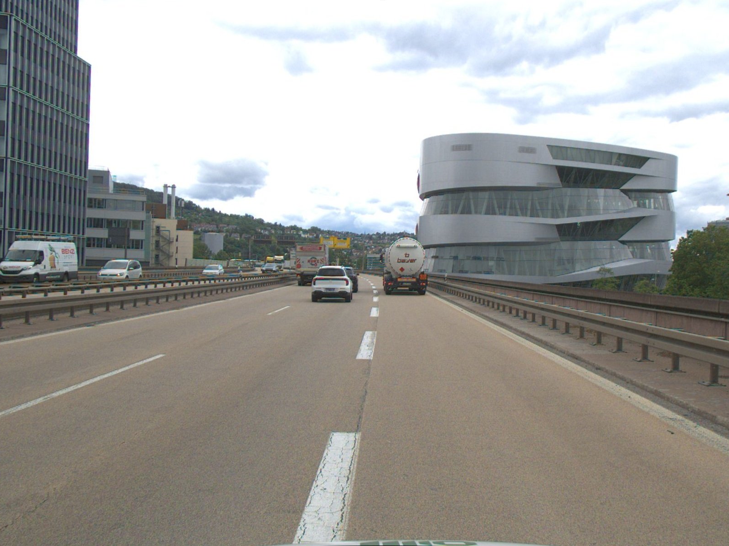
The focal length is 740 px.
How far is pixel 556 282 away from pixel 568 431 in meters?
16.7

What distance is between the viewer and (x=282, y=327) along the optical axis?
19.2 m

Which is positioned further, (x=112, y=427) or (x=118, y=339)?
(x=118, y=339)

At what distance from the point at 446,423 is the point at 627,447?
70.7 inches

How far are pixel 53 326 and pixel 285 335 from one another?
5.78 meters

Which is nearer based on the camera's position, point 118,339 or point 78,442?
point 78,442

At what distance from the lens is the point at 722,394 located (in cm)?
884

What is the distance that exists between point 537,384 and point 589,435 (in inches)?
121

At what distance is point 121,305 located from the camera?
25135mm

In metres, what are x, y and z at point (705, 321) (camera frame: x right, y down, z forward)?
(5.78, 0.79, 12.36)

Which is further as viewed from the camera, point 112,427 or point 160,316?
point 160,316

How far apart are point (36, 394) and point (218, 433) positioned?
3.32m

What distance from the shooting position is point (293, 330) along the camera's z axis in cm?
1849

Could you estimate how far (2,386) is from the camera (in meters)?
9.69

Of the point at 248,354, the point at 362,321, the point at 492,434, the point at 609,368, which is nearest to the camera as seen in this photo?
the point at 492,434

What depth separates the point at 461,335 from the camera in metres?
17.5

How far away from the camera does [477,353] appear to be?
45.1ft

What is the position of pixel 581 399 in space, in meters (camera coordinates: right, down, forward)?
(2.62, 1.46, 8.86)

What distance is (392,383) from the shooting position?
33.1 ft

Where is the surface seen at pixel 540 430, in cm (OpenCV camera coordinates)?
(172, 146, 716)

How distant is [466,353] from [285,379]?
454cm

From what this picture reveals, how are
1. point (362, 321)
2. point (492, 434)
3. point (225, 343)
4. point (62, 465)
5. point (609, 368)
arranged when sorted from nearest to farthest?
point (62, 465), point (492, 434), point (609, 368), point (225, 343), point (362, 321)

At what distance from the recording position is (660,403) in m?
8.65
